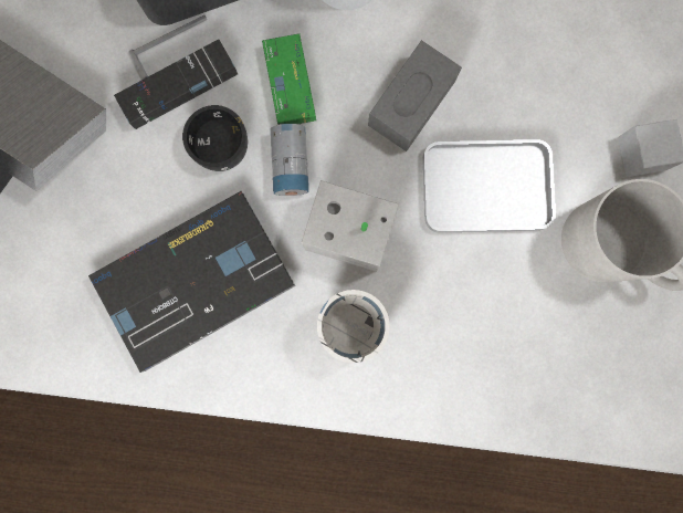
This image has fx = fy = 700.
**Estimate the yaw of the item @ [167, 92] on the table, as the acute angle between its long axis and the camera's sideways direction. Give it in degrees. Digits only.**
30

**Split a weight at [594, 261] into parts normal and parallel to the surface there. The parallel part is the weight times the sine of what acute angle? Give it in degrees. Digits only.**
89

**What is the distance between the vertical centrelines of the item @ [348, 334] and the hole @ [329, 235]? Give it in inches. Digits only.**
3

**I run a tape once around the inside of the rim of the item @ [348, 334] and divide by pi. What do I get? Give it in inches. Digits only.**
2

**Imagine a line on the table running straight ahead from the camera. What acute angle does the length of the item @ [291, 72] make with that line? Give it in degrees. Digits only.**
11

